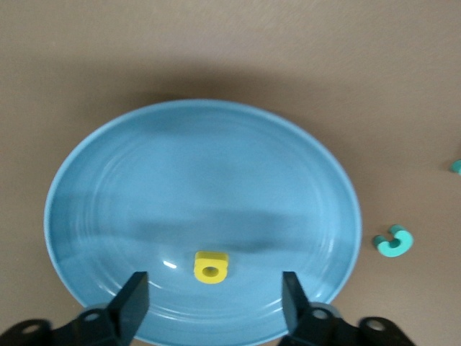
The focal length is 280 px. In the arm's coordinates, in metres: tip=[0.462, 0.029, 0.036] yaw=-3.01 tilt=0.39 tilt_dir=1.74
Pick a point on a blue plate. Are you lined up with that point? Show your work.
Blue plate: pixel (176, 179)
Where the gripper would land: (217, 237)
Offset right in the image ≈ -0.023 m
Offset up in the image ≈ 0.046 m
Image right, in the arm's axes = (cos(yaw), sin(yaw)) = (cos(-3.01), sin(-3.01)) = (-0.991, -0.131)
Image up, in the arm's axes = (-sin(yaw), cos(yaw)) = (0.131, -0.991)
Move = offset right · image right + offset up · image up = -0.023 · (-0.991, -0.131) + 0.046 · (0.131, -0.991) = (0.029, -0.043) m
Goal = tip + move = (0.462, 0.029) + (0.029, -0.043) = (0.491, -0.014) m
Length of the move = √(0.029² + (-0.043)²) = 0.052 m
Lined up (within 0.02 m)? 0.052 ≥ 0.02, so no
